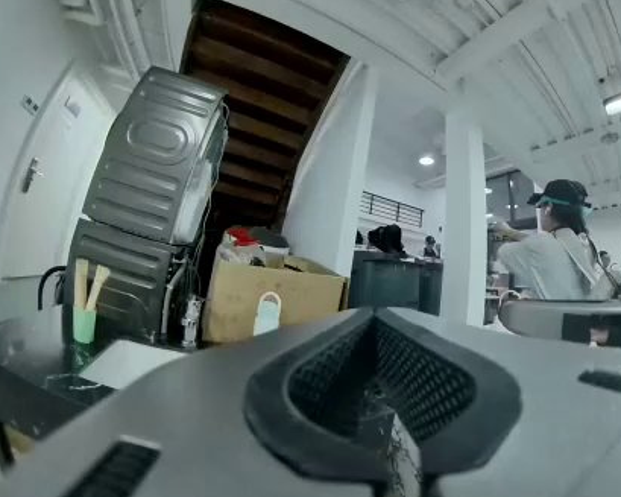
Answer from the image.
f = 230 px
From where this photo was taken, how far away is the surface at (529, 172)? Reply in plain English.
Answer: I'd estimate 2.19 metres.
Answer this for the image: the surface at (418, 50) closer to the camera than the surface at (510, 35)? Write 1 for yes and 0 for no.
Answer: 0
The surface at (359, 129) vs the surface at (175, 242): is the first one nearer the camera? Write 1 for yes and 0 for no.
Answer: 0
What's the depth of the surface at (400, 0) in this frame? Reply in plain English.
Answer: That's 0.89 metres.
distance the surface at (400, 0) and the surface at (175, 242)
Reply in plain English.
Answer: 1.98 metres
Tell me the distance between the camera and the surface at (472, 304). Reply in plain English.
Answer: 1.28 metres, roughly.
